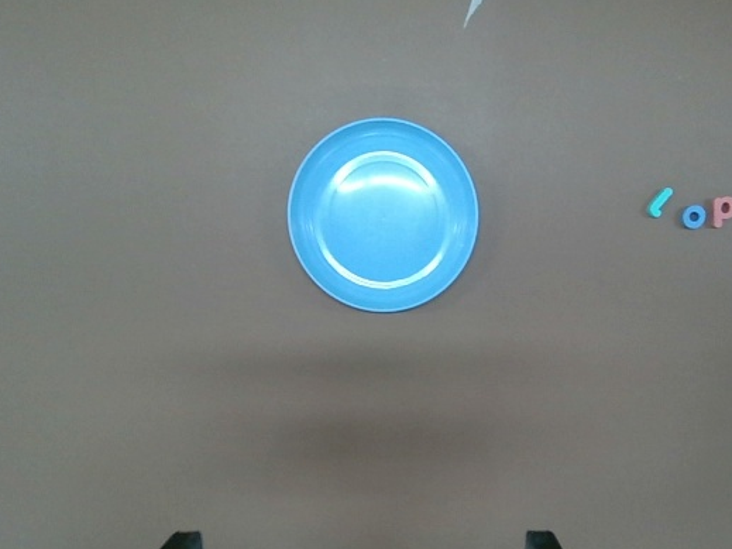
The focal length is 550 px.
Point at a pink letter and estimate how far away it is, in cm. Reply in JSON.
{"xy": [724, 206], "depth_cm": 60.2}
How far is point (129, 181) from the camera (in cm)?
57.6
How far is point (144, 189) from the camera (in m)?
0.578
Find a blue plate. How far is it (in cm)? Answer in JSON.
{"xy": [382, 192], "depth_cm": 57.8}
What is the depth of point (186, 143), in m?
0.570
